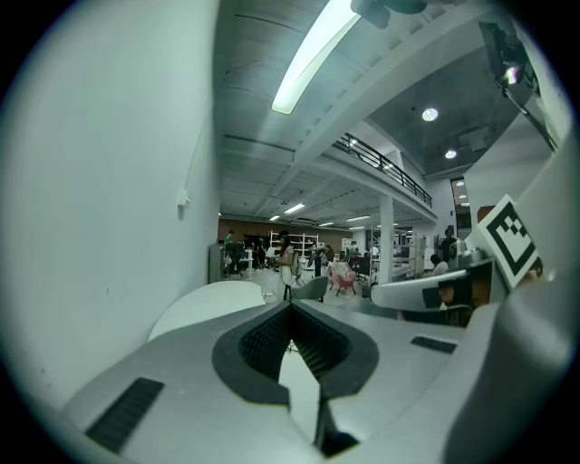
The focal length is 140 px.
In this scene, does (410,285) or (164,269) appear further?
(164,269)

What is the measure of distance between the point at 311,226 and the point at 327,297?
3.070 m

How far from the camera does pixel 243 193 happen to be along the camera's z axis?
3.905 m

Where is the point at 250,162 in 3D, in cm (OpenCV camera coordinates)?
(-71.0, -133.0, 236.6)

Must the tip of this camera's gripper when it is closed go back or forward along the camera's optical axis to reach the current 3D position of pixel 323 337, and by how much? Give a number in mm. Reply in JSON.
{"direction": "back", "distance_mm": 46}

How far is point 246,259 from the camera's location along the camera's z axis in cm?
437.1

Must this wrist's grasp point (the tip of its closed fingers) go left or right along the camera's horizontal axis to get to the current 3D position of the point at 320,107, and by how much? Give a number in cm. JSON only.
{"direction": "right", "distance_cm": 33.4}

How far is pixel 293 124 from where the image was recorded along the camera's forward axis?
1.436 metres

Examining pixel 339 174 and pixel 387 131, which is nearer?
pixel 339 174

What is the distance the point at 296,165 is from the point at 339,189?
1.889 meters

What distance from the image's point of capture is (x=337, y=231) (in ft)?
18.865

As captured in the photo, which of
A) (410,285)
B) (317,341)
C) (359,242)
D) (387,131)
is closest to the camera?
(317,341)

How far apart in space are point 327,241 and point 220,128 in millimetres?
5267

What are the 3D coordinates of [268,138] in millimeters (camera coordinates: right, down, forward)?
(-279, -1349, 1707)

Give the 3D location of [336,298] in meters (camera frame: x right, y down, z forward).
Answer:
(1.208, 1.641, 3.148)

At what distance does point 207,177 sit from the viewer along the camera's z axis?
121.0 centimetres

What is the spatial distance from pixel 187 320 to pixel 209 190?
1350 millimetres

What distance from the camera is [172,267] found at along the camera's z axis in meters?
0.594

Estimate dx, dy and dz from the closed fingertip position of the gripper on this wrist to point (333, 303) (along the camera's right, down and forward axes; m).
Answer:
(1.011, 1.546, 2.749)

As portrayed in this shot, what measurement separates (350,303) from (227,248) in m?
3.653

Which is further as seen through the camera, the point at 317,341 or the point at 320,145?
the point at 320,145

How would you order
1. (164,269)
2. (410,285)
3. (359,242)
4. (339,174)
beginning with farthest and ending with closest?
(359,242), (339,174), (164,269), (410,285)

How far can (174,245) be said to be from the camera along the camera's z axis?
621mm

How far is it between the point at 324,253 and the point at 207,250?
13.235ft

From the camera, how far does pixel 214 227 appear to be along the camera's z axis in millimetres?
1990

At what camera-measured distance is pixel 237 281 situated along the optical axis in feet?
3.751

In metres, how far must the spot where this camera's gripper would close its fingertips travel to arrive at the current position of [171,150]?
0.748
